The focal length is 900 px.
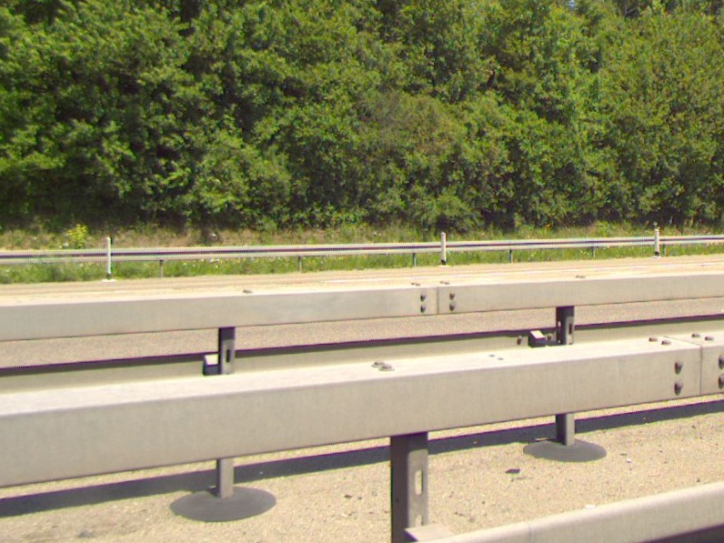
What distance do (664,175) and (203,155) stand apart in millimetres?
21426

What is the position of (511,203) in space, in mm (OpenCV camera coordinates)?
(6282, -2705, 36950)

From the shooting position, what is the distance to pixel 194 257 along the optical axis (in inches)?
1057

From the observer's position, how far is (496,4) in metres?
38.2

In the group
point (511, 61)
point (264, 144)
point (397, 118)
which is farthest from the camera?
point (511, 61)

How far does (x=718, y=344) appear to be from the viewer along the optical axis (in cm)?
620

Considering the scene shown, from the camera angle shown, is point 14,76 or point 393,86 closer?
point 14,76

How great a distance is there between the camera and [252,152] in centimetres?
3113

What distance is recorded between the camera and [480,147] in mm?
35195

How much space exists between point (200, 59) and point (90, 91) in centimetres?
387

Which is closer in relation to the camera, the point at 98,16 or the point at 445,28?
the point at 98,16

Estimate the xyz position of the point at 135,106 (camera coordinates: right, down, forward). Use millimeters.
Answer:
(-6749, -4833, 28123)

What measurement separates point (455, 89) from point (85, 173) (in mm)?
15486

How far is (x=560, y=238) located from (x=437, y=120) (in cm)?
672

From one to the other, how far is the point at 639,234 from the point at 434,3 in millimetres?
12638

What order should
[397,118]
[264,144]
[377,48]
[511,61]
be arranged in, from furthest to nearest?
[511,61]
[377,48]
[397,118]
[264,144]

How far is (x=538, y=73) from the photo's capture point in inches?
1483

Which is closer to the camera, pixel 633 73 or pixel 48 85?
pixel 48 85

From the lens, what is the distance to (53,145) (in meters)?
27.5

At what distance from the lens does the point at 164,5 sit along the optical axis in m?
30.6

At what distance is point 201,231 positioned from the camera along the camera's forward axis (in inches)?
1180

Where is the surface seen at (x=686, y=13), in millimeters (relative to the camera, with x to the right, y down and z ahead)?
(15454, -11817, 40304)

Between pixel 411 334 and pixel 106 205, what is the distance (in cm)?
2103
